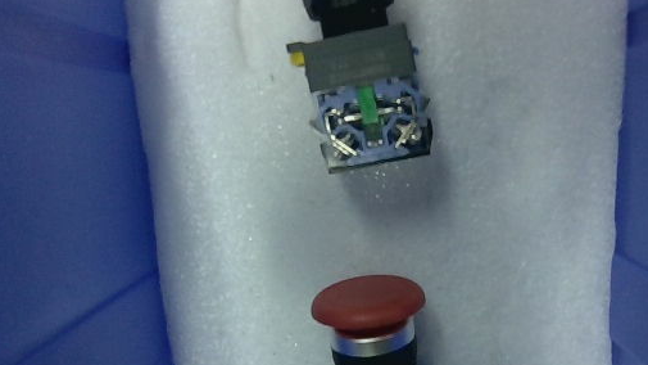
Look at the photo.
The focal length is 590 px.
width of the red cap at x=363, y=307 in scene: 3.6 centimetres
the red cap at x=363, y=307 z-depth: 19.1 centimetres
